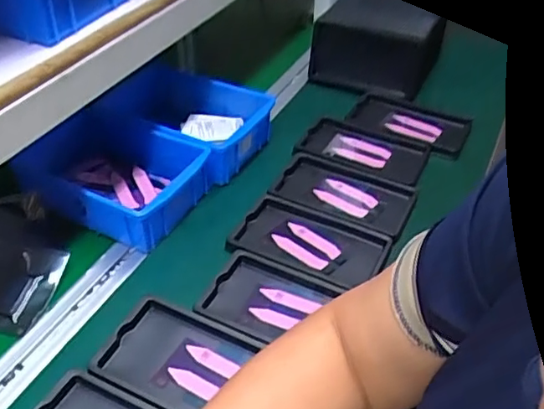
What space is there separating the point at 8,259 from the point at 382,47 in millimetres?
550

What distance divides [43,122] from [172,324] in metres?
0.214

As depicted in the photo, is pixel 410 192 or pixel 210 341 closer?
pixel 210 341

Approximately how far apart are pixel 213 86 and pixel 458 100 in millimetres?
343

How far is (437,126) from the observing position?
791mm

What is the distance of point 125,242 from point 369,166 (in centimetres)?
31.5

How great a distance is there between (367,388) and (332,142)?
433 mm

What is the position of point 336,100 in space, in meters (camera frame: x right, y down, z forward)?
(0.092, -0.150, 0.833)

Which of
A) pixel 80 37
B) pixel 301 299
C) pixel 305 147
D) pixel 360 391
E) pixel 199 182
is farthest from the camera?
pixel 305 147

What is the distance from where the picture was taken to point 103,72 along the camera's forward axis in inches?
20.68

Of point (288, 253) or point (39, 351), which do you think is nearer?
point (39, 351)

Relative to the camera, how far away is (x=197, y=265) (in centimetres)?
59.6

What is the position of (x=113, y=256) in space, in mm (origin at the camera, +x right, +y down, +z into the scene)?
(-170, 55, 618)

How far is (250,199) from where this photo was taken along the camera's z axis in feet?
2.225

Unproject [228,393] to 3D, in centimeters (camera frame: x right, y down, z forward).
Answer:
(-2.8, 12.4, 38.0)

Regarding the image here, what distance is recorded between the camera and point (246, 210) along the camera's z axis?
0.663 m

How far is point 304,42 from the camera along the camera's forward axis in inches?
37.78

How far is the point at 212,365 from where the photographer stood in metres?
0.515

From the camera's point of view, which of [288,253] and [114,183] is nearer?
[288,253]

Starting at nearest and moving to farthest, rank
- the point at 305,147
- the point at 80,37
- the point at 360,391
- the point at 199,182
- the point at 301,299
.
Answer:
the point at 360,391 → the point at 80,37 → the point at 301,299 → the point at 199,182 → the point at 305,147

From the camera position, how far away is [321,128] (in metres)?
0.783

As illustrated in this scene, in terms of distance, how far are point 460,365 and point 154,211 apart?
1.170 feet

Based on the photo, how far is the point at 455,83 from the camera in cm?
82.4
